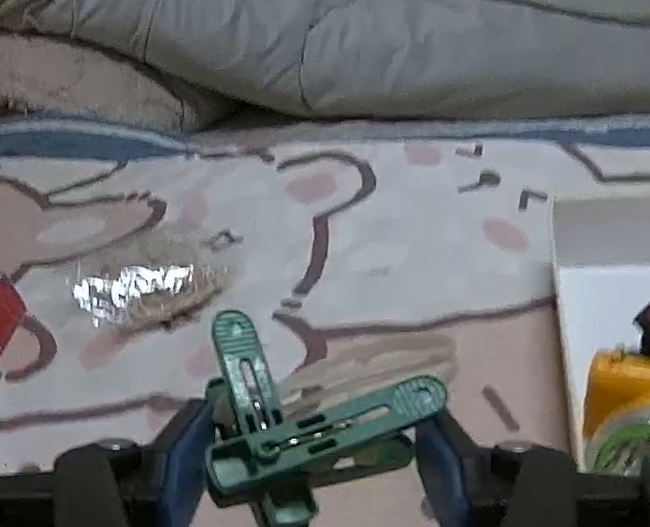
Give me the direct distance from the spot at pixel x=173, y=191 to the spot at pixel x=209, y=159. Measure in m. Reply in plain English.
The distance of the spot at pixel x=173, y=191 from the spot at pixel x=209, y=159 is about 0.058 meters.
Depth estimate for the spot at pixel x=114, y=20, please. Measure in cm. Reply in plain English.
The spot at pixel x=114, y=20 has a depth from the camera of 75.1 centimeters.
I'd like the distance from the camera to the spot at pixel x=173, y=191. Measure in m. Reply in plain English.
The range from the camera to the spot at pixel x=173, y=191 is 0.614 meters.
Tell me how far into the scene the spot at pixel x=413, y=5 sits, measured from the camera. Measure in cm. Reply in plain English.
Relative to the camera, the spot at pixel x=413, y=5 sits at a depth of 79.8 centimeters.
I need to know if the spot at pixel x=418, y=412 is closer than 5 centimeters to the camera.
Nope
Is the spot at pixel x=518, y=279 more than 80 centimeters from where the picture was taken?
Nope
